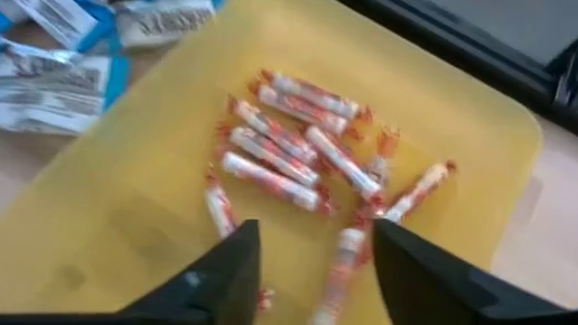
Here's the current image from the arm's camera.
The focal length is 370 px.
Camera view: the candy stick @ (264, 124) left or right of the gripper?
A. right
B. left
B
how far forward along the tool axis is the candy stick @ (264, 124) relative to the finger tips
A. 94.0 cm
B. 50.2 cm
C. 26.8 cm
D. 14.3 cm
D
